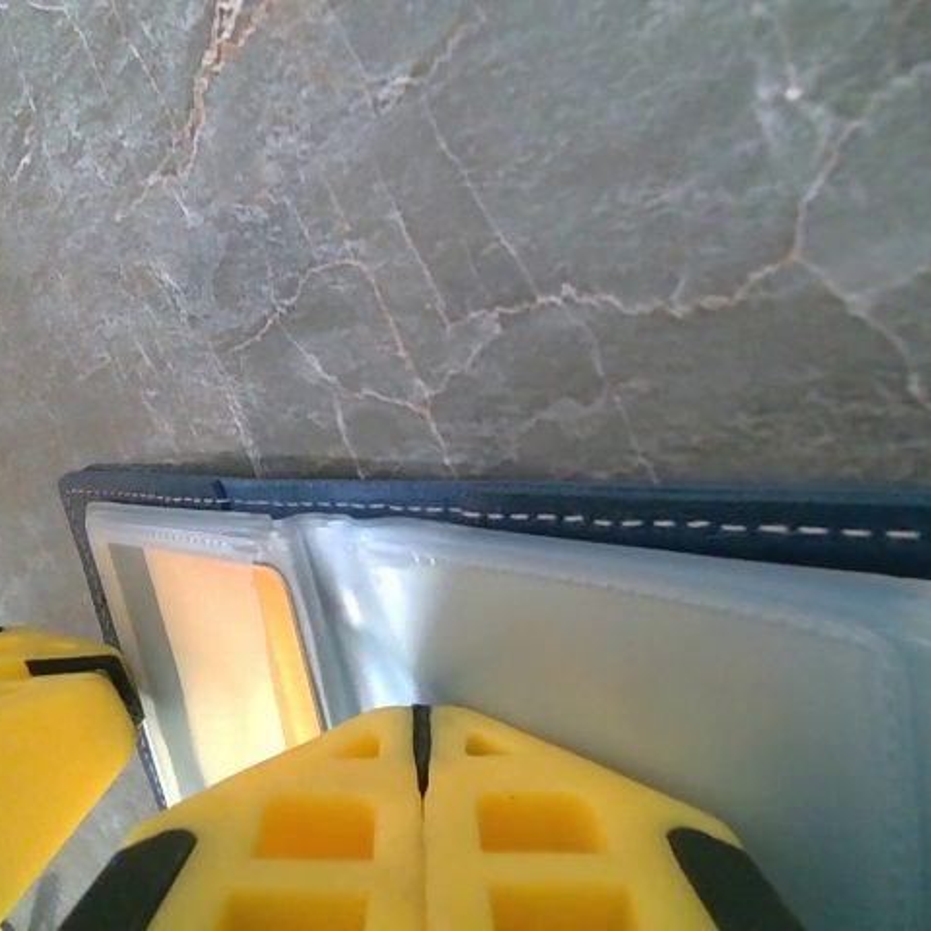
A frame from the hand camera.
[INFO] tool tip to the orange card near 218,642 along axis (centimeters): 2.5
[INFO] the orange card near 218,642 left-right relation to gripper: left
